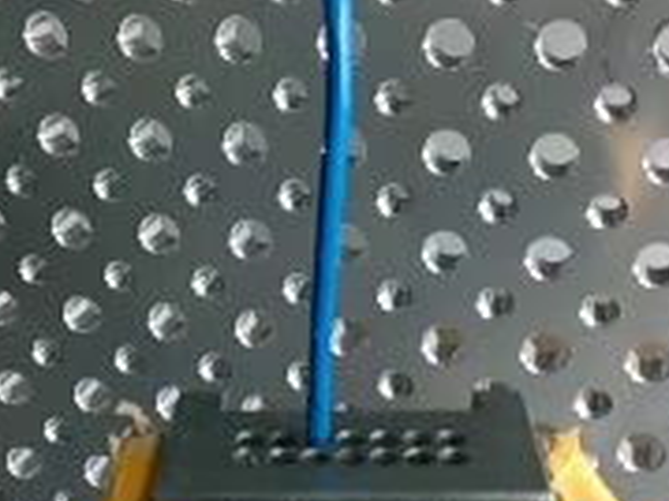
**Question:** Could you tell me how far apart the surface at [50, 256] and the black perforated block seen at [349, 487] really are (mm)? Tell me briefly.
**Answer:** The distance is about 145 mm.

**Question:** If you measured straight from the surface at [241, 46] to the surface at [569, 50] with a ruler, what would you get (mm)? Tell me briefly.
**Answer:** Roughly 61 mm.

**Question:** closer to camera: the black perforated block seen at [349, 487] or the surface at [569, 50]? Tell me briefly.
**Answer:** The black perforated block seen at [349, 487] is closer to the camera.

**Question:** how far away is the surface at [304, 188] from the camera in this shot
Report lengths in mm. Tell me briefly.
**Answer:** About 224 mm.

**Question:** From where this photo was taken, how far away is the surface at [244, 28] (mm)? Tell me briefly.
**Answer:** 215 mm from the camera.

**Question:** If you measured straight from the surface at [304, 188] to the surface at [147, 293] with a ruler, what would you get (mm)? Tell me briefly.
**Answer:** I'd say 43 mm.

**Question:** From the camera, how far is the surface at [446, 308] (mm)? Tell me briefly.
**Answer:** Approximately 224 mm.

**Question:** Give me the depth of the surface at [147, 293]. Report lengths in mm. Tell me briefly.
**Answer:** I'd say 240 mm.

